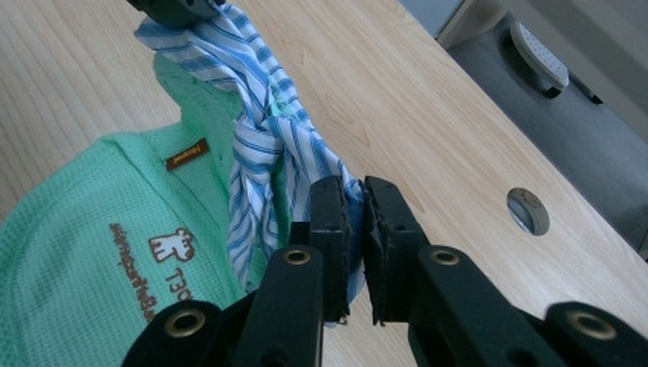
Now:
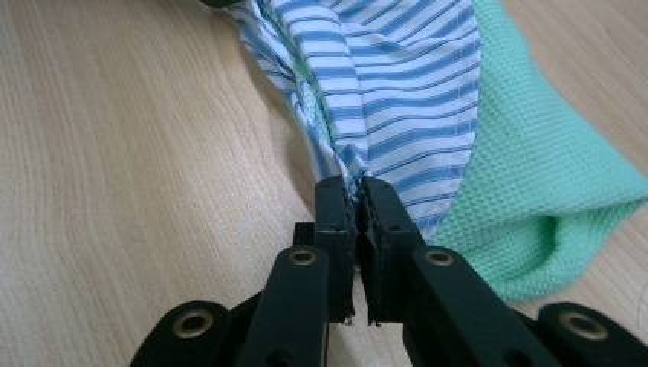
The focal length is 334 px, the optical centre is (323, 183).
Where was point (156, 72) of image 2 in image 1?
out of view
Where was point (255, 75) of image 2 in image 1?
out of view
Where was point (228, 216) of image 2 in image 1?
out of view
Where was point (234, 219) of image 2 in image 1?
out of view
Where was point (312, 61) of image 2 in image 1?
out of view
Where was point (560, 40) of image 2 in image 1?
hidden
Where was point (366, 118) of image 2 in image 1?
out of view
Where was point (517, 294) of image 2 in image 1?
out of view
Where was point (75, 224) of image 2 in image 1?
out of view
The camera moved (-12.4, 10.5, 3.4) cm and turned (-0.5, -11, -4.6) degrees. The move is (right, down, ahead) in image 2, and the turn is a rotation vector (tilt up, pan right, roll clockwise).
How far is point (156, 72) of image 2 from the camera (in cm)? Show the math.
In image 1: out of view, so can't triangulate
Estimated depth ≈ 13.7 cm
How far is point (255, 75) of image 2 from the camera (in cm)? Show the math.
In image 1: out of view, so can't triangulate
Estimated depth ≈ 14.6 cm
